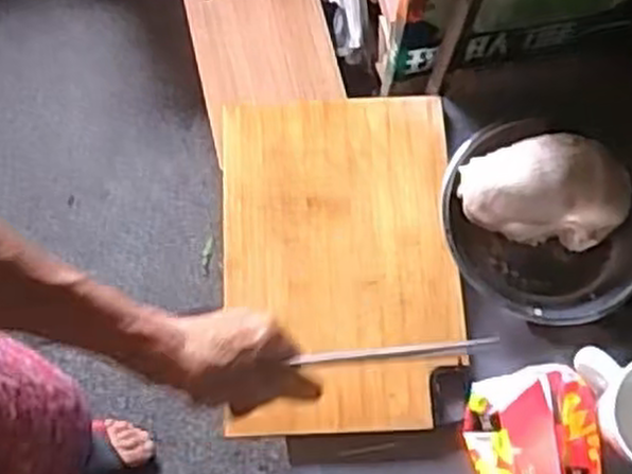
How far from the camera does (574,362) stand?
0.75 m

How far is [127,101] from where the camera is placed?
4.673 ft

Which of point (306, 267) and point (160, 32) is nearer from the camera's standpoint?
point (306, 267)

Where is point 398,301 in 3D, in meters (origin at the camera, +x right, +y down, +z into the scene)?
(0.079, 0.061, 0.798)

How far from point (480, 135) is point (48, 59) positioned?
94.3cm

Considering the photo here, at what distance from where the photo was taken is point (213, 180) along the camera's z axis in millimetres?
1342

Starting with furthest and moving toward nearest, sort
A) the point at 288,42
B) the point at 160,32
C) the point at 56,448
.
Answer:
the point at 160,32, the point at 288,42, the point at 56,448

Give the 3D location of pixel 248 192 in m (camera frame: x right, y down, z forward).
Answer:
(-0.067, -0.045, 0.816)

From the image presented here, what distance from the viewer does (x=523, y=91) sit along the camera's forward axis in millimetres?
941

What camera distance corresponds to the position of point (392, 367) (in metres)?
0.78

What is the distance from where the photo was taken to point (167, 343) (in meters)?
0.50

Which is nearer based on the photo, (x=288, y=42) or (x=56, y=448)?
(x=56, y=448)

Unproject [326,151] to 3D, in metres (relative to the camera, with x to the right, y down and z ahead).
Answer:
(0.010, -0.088, 0.835)

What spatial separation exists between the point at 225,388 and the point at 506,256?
38.7 cm

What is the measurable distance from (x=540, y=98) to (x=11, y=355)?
2.017 ft

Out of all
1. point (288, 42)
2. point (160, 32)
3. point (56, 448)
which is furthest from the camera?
point (160, 32)

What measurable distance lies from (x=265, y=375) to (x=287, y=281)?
260 mm

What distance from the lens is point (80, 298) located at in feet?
1.56

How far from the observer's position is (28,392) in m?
0.70

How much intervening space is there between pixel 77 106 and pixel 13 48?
177mm

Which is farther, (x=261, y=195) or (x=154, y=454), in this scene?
(x=154, y=454)

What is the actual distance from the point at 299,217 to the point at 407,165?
0.396 ft

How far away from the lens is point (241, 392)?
54.3 cm
